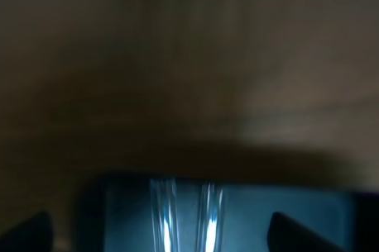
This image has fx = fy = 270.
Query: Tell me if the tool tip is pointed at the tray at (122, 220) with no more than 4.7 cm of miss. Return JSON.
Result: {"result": false}
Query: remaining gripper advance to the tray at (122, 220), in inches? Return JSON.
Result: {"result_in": 2.5}
